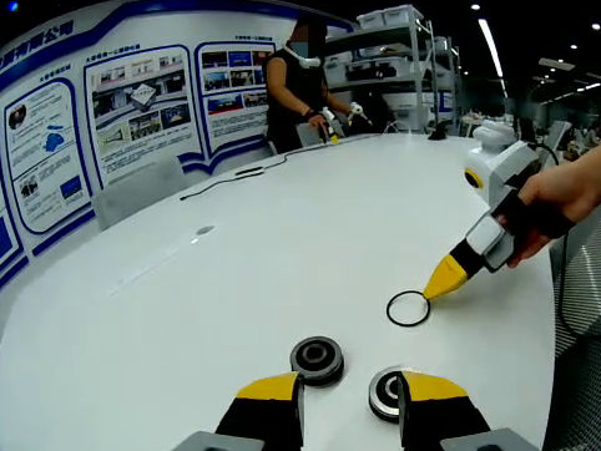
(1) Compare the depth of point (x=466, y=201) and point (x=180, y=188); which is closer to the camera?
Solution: point (x=466, y=201)
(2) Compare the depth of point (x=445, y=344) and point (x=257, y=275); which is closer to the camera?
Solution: point (x=445, y=344)
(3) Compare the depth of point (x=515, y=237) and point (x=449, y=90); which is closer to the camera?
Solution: point (x=515, y=237)
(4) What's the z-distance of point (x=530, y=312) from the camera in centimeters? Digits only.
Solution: 17.8
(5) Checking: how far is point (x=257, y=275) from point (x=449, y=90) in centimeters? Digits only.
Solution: 341.5
